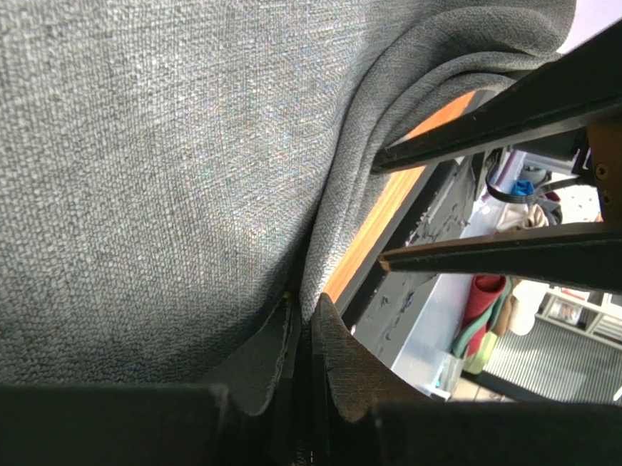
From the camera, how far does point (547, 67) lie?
0.12 meters

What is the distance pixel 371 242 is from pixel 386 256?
0.266 ft

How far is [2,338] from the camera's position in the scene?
0.07m

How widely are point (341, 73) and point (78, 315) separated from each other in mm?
90

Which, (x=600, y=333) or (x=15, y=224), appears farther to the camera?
(x=600, y=333)

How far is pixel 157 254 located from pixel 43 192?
27 millimetres

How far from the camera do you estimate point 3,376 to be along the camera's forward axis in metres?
0.07

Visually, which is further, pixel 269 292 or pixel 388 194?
pixel 388 194

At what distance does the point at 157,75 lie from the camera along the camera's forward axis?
7.8cm

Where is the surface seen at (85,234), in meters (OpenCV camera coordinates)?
(-0.037, 0.000, 0.075)

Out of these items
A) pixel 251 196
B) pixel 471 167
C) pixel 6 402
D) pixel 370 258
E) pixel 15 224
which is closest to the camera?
pixel 6 402

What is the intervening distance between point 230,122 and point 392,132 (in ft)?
0.22

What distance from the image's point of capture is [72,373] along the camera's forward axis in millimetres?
81

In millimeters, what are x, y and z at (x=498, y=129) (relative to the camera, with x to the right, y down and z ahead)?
(49, -27, 122)

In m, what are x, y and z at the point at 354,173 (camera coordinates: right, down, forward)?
(0.013, -0.018, 0.138)

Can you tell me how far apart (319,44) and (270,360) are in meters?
0.08

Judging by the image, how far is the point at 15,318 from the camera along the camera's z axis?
0.225 feet

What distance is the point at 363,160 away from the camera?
0.467ft

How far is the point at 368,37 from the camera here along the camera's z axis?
134 mm

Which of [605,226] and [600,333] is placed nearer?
[605,226]

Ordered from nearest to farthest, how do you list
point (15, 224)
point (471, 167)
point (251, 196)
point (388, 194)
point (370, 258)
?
point (15, 224) < point (251, 196) < point (388, 194) < point (370, 258) < point (471, 167)

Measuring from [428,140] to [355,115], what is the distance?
0.02 meters

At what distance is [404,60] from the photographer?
14.7 cm
